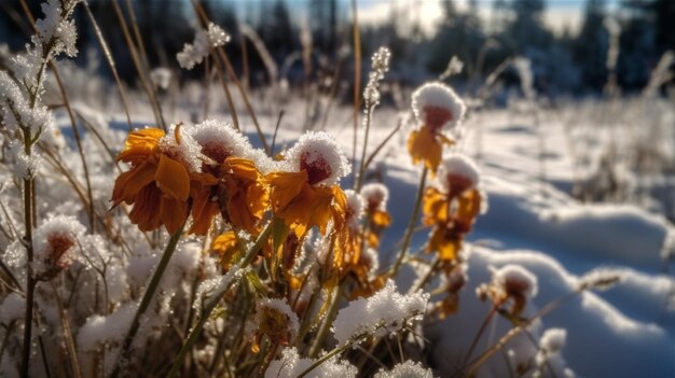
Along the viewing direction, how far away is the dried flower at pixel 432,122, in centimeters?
47.6 centimeters
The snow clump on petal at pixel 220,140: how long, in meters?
0.026 meters
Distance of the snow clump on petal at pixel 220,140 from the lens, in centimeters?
35.0 centimeters
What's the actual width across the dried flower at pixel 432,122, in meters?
0.023 meters
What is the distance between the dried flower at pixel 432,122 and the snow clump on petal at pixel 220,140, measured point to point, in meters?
0.163 meters
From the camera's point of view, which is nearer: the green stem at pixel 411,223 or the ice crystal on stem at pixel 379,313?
the ice crystal on stem
